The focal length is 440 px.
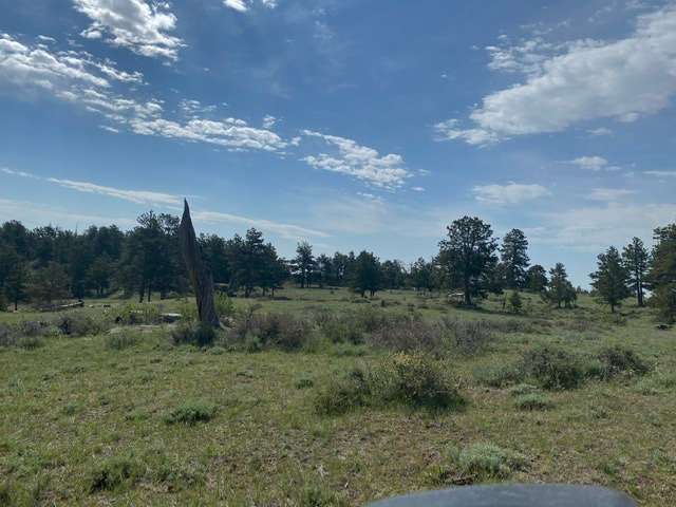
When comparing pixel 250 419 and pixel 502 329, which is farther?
pixel 502 329

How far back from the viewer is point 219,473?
588 cm

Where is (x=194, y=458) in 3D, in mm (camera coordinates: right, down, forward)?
(-2048, 2940, 6324)

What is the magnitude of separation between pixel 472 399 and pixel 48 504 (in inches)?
295

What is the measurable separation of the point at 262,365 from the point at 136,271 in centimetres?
4868

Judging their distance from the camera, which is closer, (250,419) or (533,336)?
(250,419)

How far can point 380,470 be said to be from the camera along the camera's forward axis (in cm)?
590

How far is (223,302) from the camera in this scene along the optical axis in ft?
75.9

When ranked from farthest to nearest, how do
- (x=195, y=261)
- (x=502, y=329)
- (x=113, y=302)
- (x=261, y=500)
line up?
(x=113, y=302) → (x=502, y=329) → (x=195, y=261) → (x=261, y=500)

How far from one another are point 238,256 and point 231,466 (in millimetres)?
62833

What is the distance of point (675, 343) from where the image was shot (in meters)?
20.7

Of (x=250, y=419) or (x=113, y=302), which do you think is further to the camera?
(x=113, y=302)

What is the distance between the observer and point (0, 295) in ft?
146

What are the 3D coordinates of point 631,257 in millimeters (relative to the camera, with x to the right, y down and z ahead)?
(38548, 486, 58125)

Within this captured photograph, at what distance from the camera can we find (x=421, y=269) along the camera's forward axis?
2832 inches

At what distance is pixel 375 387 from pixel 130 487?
5098 millimetres

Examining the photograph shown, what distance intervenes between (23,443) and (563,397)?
1004 cm

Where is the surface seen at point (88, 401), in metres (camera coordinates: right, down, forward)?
(-5.26, 3.13, 9.31)

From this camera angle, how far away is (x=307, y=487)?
5262 millimetres

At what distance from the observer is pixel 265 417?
822 cm

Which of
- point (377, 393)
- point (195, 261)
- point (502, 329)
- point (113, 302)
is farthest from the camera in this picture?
point (113, 302)

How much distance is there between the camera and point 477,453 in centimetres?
605

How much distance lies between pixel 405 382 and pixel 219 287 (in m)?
63.8
